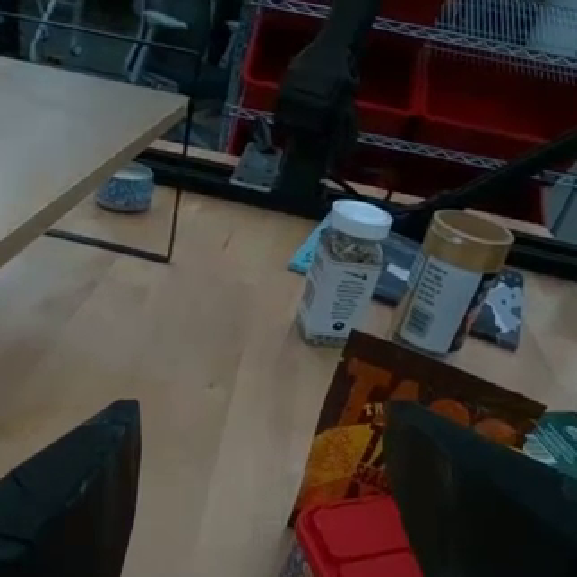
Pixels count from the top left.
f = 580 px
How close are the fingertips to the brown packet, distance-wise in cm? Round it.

15 cm

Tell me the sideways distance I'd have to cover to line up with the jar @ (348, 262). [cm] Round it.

9 cm right

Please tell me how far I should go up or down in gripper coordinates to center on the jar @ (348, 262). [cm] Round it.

4 cm down

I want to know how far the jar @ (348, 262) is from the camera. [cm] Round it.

42 cm

